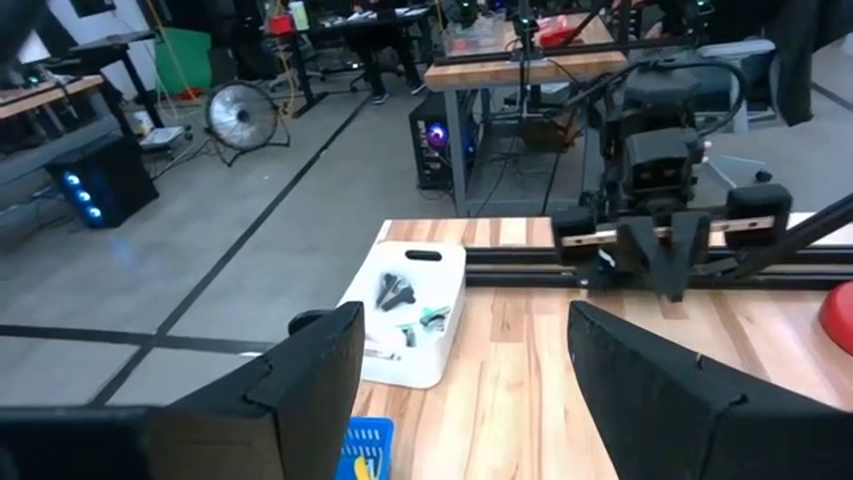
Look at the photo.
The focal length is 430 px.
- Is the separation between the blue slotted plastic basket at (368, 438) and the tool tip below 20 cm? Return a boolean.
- false
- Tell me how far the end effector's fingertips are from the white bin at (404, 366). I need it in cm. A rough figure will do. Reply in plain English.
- That's about 41 cm.
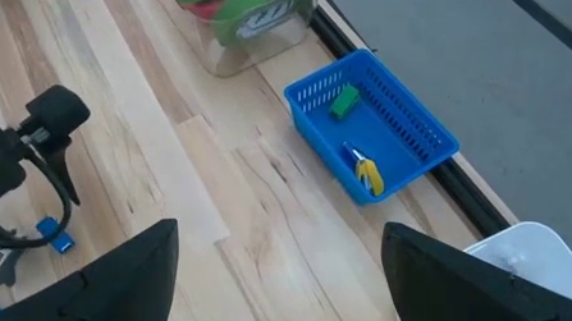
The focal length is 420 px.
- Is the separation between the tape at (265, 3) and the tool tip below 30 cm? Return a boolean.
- false
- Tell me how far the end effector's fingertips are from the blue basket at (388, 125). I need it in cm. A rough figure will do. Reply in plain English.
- That's about 41 cm.
